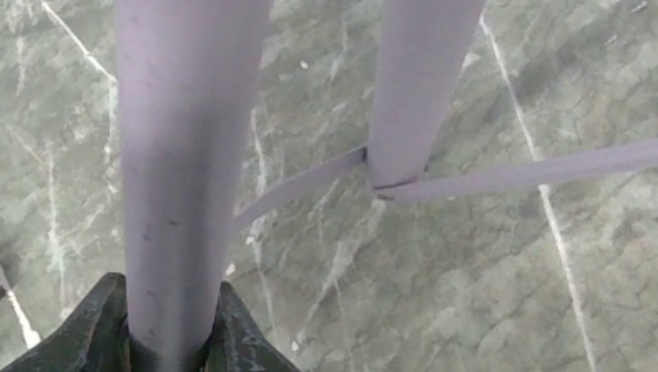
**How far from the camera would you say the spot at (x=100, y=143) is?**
28.3 cm

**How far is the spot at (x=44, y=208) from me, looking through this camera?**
27.5 cm

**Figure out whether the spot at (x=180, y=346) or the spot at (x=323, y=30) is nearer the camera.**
the spot at (x=180, y=346)

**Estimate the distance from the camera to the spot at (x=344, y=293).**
26.6 cm

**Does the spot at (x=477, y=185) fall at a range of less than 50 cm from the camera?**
yes

